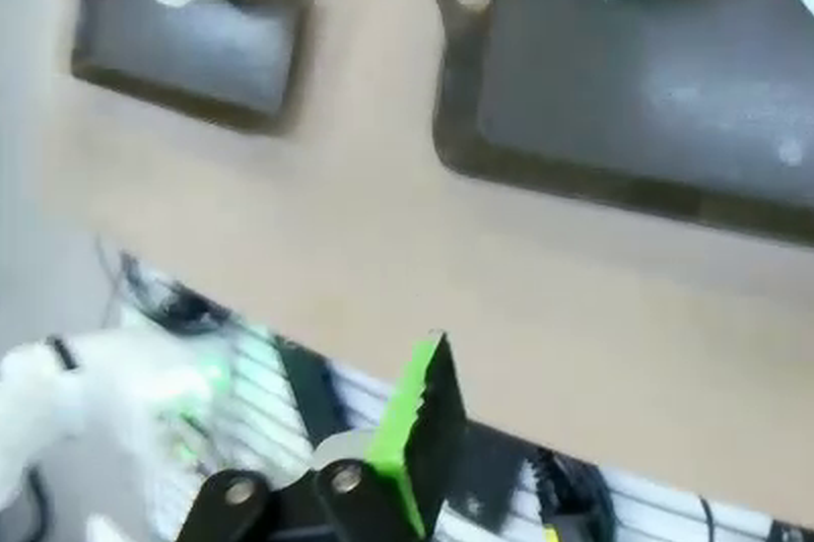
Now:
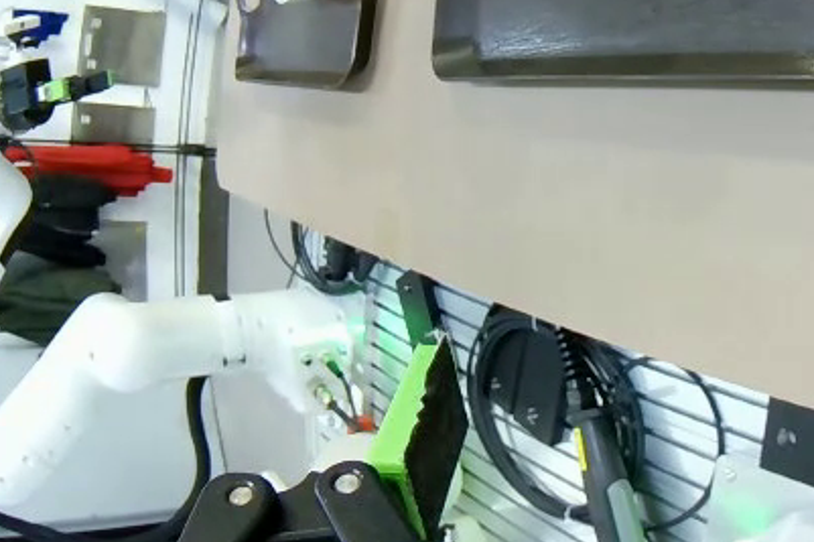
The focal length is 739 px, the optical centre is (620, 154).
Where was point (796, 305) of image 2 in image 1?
out of view
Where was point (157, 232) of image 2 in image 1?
out of view
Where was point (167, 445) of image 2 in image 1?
out of view
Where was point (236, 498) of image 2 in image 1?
on the gripper
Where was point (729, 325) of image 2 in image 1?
out of view
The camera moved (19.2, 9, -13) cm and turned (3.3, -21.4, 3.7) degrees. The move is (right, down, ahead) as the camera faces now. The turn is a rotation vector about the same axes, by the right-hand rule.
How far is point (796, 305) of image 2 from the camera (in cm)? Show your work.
Same point in image 1: out of view, so can't triangulate
Depth by eye ~ 39.5 cm
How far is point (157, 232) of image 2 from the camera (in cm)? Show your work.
Same point in image 1: out of view, so can't triangulate
Depth by eye ~ 339.8 cm
